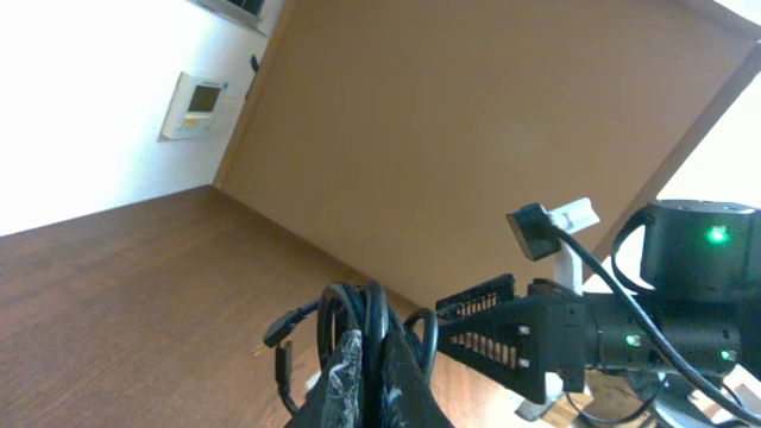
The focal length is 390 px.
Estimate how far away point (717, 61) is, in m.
0.69
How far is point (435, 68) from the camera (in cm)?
80.1
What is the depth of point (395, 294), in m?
0.91
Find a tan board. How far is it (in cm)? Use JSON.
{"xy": [447, 111], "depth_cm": 81.3}
